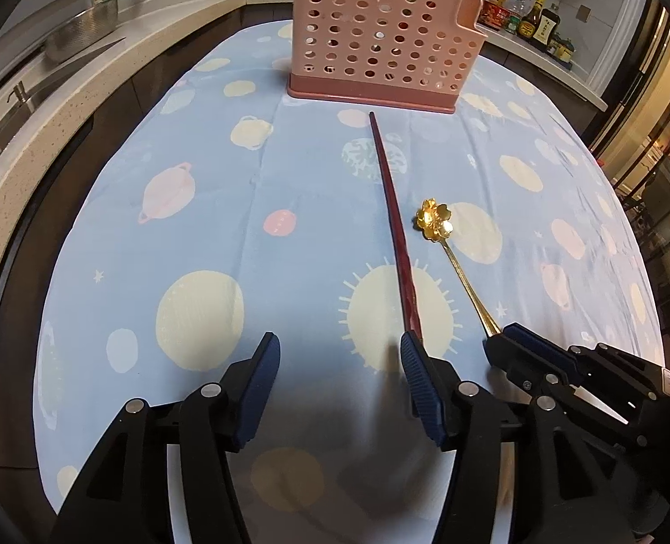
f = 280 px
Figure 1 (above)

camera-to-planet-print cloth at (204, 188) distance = 16.5 centimeters
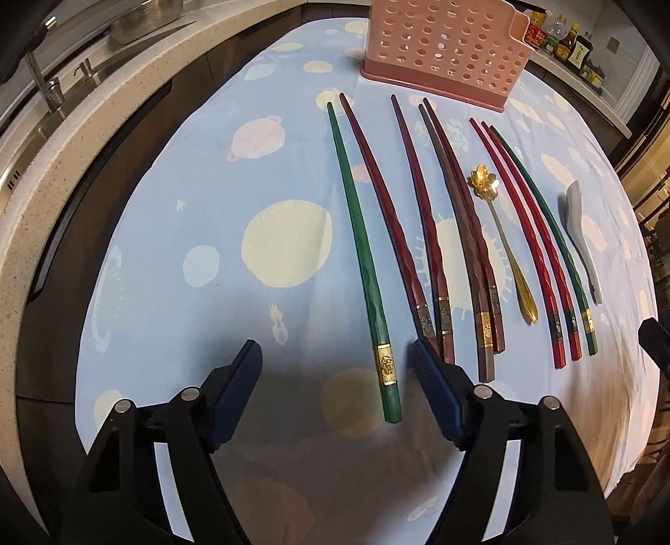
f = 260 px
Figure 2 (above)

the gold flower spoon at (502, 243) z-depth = 15.0 centimeters
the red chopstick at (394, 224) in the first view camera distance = 16.7 centimeters
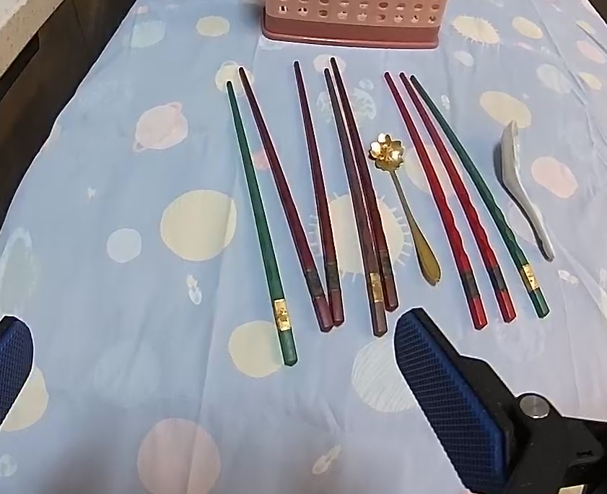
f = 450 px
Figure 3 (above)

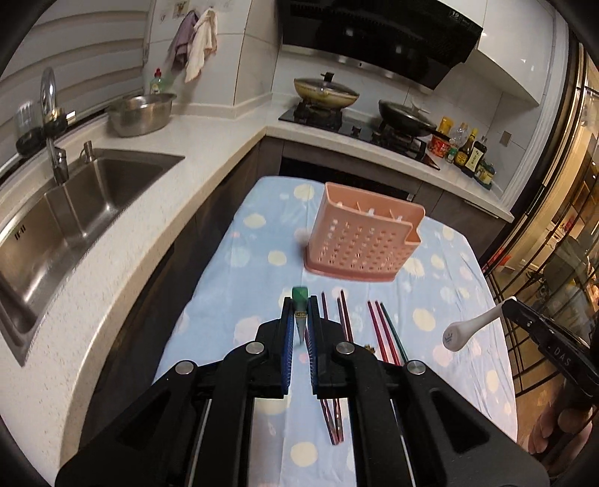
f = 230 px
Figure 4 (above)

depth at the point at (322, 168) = 89.1 centimeters
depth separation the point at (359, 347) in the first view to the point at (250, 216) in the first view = 2.5 centimeters
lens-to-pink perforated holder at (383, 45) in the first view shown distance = 17.7 centimeters
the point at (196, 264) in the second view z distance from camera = 13.3 centimeters
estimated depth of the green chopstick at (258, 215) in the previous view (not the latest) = 29.5 centimeters
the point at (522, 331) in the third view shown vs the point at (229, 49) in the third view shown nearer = the point at (522, 331) in the third view shown
